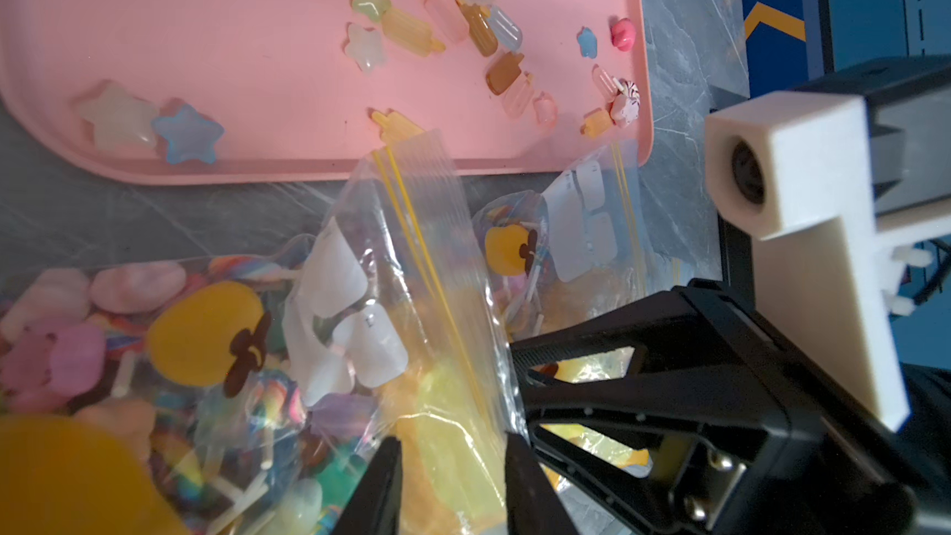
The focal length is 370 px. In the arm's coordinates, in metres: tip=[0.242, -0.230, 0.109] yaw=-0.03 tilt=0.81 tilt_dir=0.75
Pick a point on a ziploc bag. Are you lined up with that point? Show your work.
Ziploc bag: at (138, 453)
Going straight down, the gripper lands at: (333, 375)
Offset right in the picture ≈ -0.065 m
Offset up in the picture ≈ 0.001 m
Picture right, in the arm's axes = (cos(yaw), sin(yaw)) = (cos(-0.03), sin(-0.03)) = (1.000, -0.030)
Picture up, in the arm's axes = (-sin(yaw), cos(yaw)) = (0.030, 1.000)
Move = offset right · picture right + offset up · picture up = -0.065 · (1.000, -0.030) + 0.001 · (0.030, 1.000) = (-0.065, 0.003) m
Goal = tip + move = (0.242, -0.230) + (-0.065, 0.003) = (0.177, -0.227) m
Distance to move = √((-0.065)² + 0.003²) = 0.065 m
Lined up (within 0.02 m)? 0.065 ≥ 0.02, so no
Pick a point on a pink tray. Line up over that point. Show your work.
Pink tray: at (193, 11)
Going straight down, the gripper lands at: (333, 375)
Offset right in the picture ≈ -0.058 m
Offset up in the picture ≈ 0.137 m
Picture right, in the arm's axes = (cos(yaw), sin(yaw)) = (cos(-0.03), sin(-0.03)) = (1.000, -0.030)
Picture up, in the arm's axes = (-sin(yaw), cos(yaw)) = (0.030, 1.000)
Move = offset right · picture right + offset up · picture up = -0.058 · (1.000, -0.030) + 0.137 · (0.030, 1.000) = (-0.054, 0.139) m
Goal = tip + move = (0.242, -0.230) + (-0.054, 0.139) = (0.188, -0.091) m
Distance to move = √((-0.054)² + 0.139²) = 0.149 m
Lined up before the move (within 0.02 m)? 0.149 ≥ 0.02, so no
